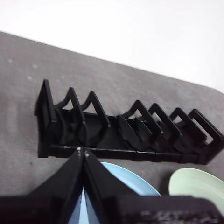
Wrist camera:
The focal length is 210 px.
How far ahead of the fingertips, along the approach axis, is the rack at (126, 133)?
approx. 29.9 cm
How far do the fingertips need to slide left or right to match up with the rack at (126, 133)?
right by 9.1 cm
